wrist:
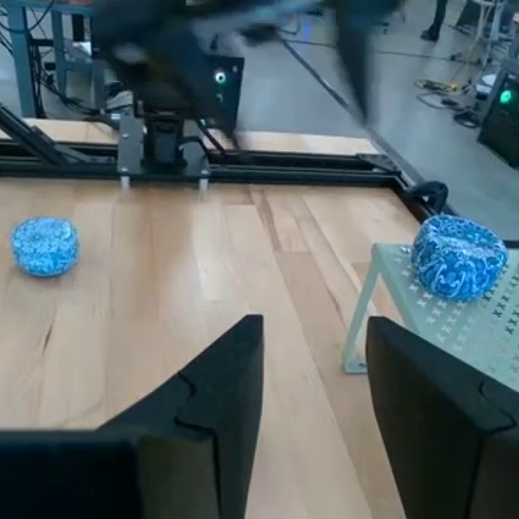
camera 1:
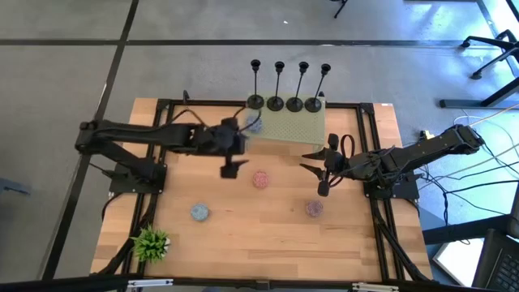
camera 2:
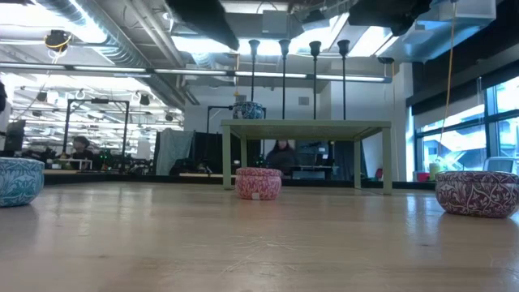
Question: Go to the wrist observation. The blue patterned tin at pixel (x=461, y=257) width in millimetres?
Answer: 60 millimetres

